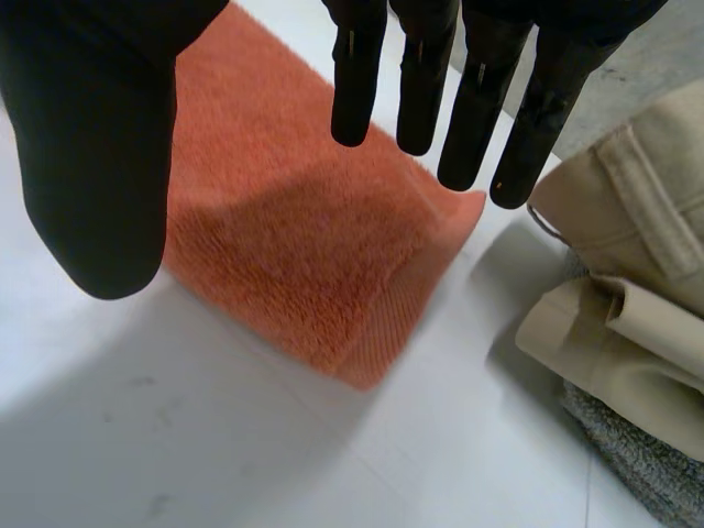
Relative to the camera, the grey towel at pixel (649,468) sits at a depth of eighteen centimetres.
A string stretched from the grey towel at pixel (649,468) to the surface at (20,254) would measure twenty-five centimetres.
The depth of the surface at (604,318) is seventeen centimetres.
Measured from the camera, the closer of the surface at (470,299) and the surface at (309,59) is the surface at (470,299).
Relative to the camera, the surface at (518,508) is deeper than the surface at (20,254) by four centimetres.
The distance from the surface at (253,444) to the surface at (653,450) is seventeen centimetres.
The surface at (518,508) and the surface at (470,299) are ten centimetres apart.
